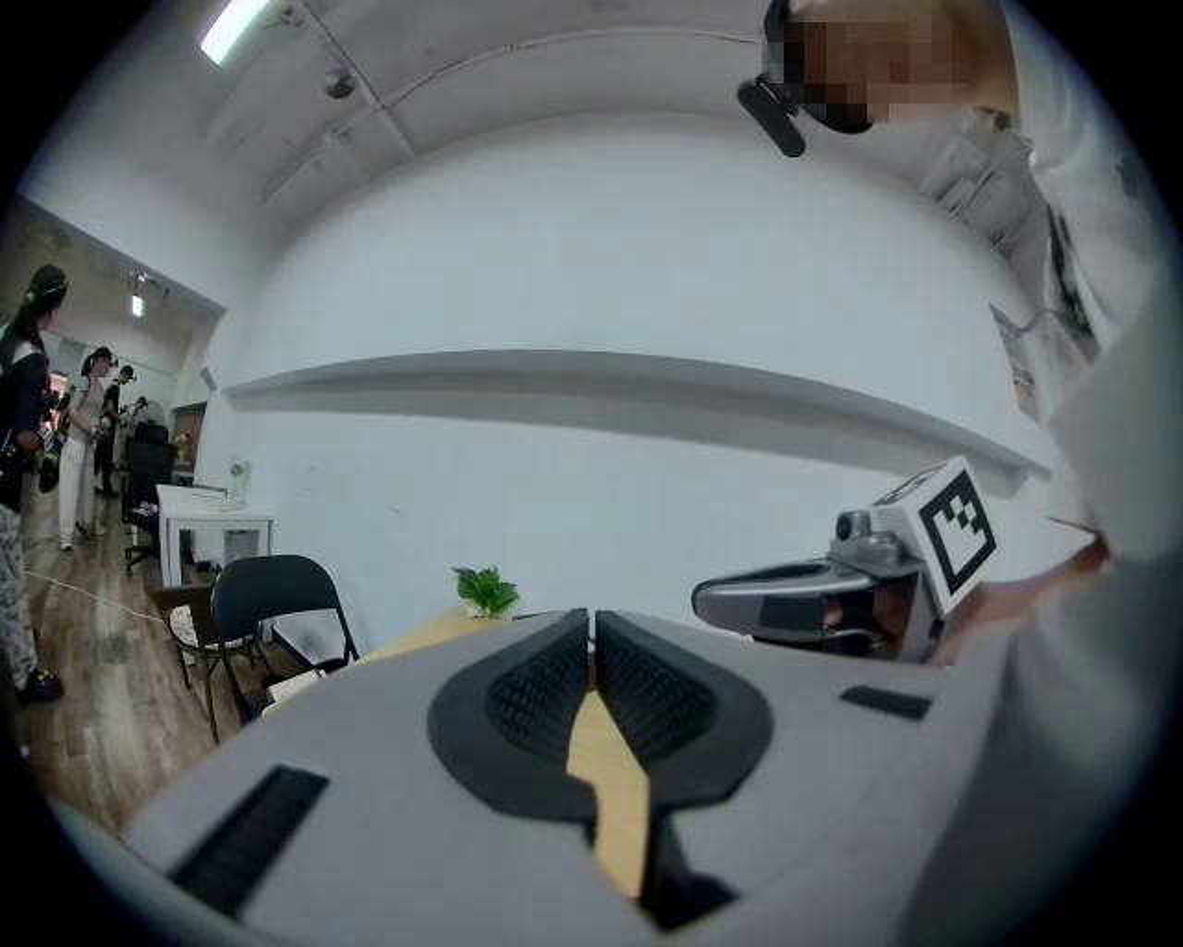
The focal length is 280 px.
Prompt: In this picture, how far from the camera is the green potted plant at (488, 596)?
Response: Roughly 29.9 inches.

